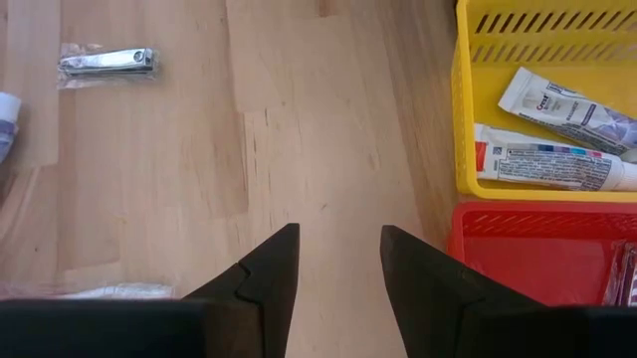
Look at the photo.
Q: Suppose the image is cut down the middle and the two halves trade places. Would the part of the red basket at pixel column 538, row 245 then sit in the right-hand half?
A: No
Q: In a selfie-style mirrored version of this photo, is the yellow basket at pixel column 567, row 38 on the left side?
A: Yes
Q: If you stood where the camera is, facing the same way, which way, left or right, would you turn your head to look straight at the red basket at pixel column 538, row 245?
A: Right
